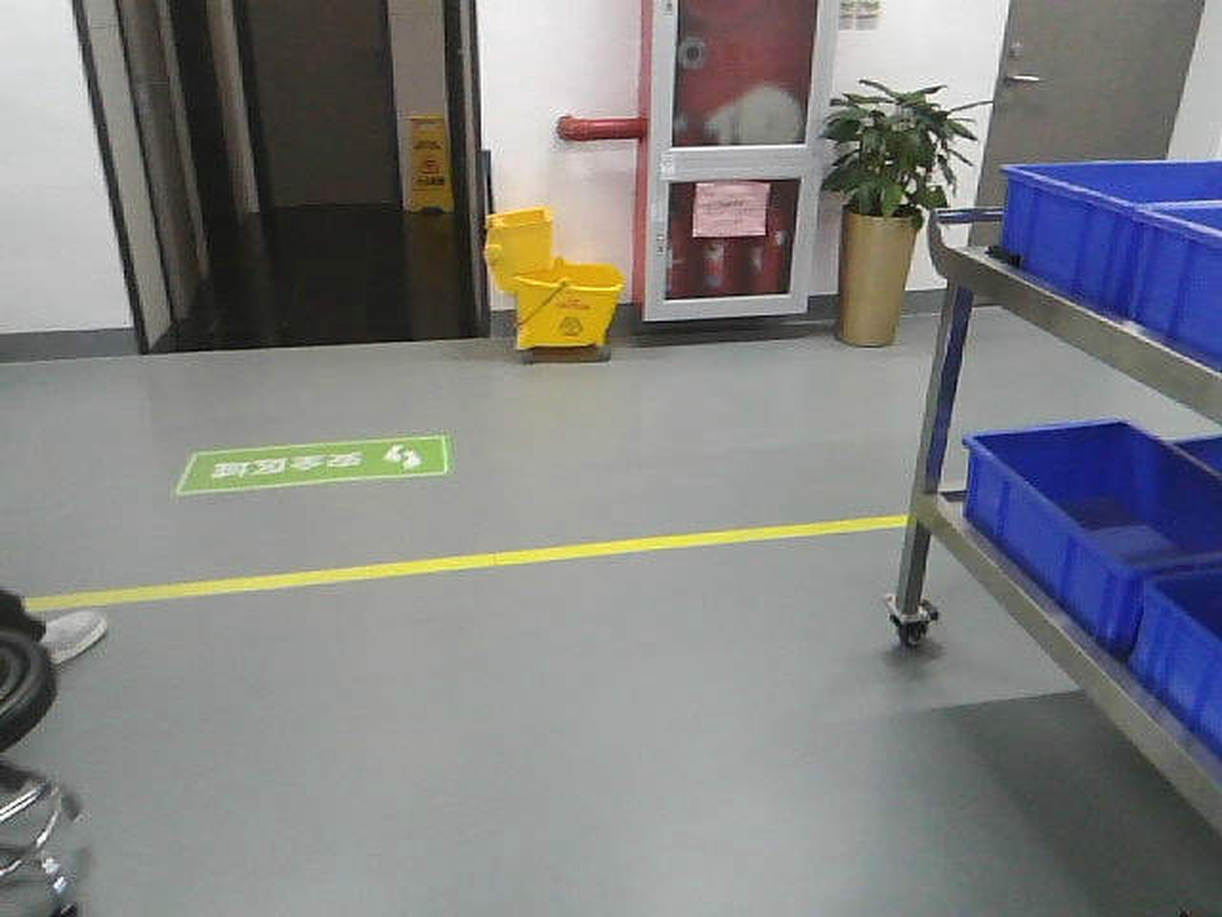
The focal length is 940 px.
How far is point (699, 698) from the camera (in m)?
1.942
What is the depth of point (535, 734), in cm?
183.8
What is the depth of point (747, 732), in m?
1.852
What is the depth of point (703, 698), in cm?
194.0
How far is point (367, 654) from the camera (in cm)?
207.2
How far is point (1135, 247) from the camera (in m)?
1.311
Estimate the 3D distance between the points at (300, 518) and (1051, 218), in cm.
198.6
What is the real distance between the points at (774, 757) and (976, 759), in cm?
38.3
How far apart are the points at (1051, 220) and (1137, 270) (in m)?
0.242
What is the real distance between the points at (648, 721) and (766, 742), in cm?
23.7
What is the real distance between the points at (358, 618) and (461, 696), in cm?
38.4
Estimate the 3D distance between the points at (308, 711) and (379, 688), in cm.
14.5
